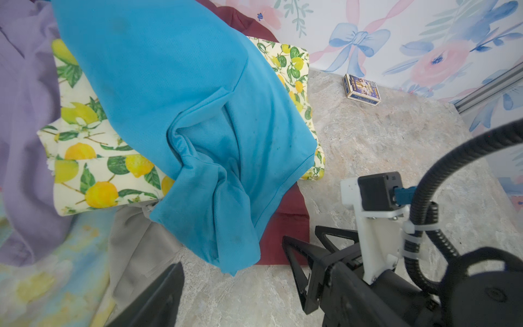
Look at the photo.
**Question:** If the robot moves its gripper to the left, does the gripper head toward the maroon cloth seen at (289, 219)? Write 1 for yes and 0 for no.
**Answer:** 0

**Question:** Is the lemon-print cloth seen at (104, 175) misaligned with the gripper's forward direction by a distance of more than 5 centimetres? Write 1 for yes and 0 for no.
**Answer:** 1

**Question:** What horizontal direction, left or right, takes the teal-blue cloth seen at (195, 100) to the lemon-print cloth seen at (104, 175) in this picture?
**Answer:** Left.

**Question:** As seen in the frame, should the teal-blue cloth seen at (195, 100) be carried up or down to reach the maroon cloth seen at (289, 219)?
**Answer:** Down.

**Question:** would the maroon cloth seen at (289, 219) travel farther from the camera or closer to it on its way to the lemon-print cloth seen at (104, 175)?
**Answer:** Closer.

